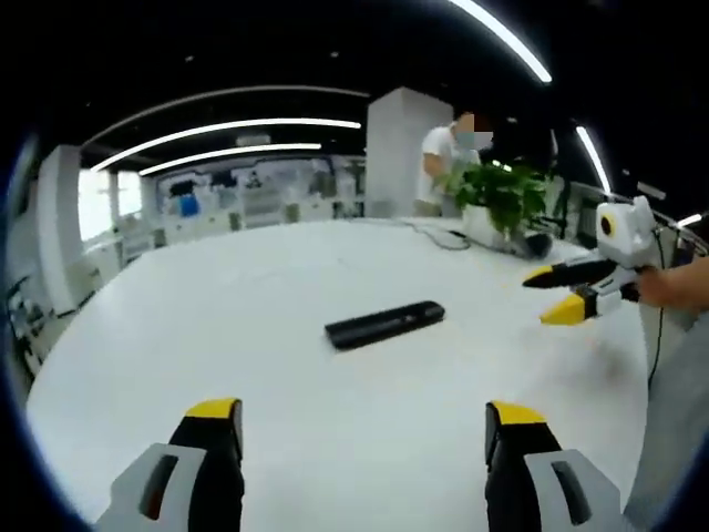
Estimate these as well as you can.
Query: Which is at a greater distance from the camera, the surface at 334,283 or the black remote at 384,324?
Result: surface at 334,283
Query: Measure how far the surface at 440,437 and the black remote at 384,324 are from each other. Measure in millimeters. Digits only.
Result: 143
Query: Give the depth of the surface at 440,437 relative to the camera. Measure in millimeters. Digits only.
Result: 141
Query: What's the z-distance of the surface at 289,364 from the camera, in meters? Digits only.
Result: 0.211
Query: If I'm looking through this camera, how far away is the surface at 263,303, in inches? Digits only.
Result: 12.5
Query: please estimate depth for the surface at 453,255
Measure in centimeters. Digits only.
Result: 58.3
